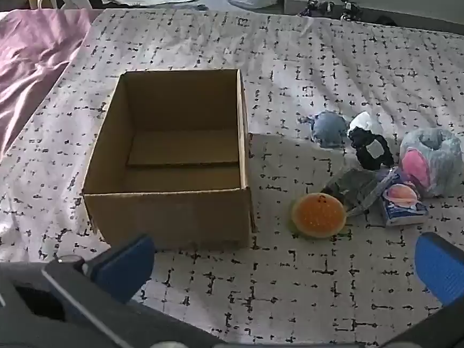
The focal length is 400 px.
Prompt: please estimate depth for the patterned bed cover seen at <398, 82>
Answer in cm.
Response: 66.9 centimetres

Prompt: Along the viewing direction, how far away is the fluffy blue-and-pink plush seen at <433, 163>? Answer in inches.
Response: 18.1 inches

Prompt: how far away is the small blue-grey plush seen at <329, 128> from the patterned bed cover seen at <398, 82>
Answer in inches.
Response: 8.1 inches

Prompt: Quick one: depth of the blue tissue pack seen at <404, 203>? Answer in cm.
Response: 43.7 centimetres

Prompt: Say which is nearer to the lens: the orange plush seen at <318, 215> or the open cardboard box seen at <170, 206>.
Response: the open cardboard box

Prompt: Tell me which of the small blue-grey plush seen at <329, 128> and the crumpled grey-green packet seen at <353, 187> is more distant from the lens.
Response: the small blue-grey plush

